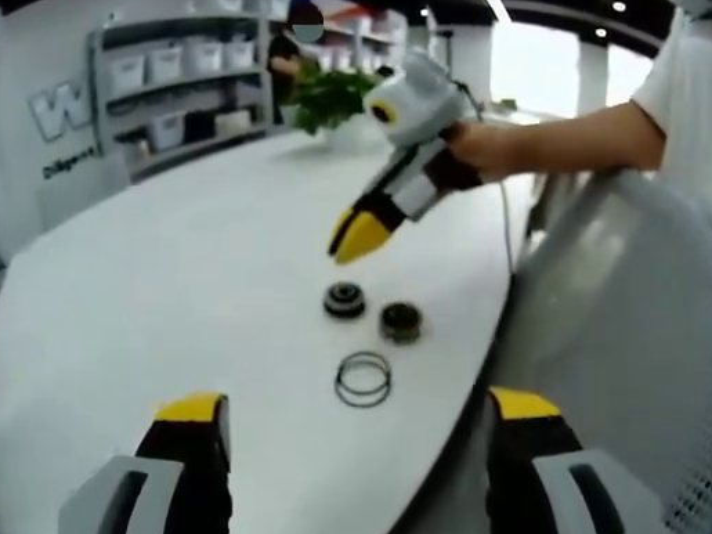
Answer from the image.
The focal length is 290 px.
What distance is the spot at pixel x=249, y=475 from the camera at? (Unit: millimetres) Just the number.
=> 158
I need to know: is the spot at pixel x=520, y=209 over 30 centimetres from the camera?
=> yep
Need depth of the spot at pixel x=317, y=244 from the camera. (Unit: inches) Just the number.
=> 16.4
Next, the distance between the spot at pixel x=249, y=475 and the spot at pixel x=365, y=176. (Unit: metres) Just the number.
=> 0.642
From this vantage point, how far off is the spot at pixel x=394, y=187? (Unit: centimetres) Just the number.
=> 23.3
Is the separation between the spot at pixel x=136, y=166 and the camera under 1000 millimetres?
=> nope
